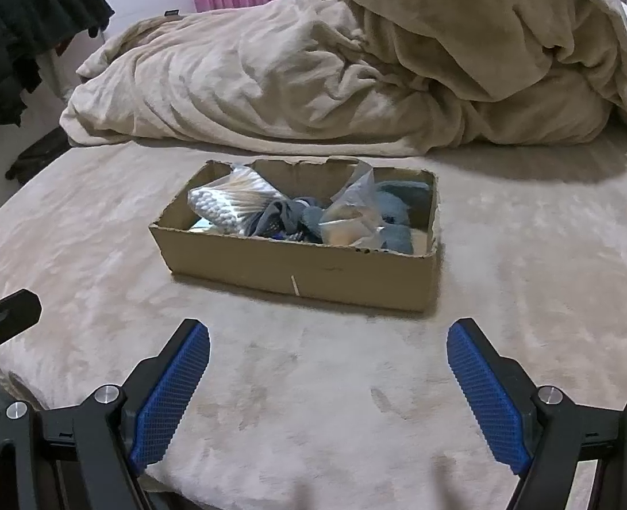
| depth reading for the spot at [296, 462] | 220mm |
| the crumpled beige duvet near [391, 56] vs the shallow cardboard box near [299, 266] nearer camera | the shallow cardboard box |
| camera range to the spot at [304, 503] | 201mm |
| range the shallow cardboard box near [299, 266] to the crumpled beige duvet near [391, 56] | 351mm |
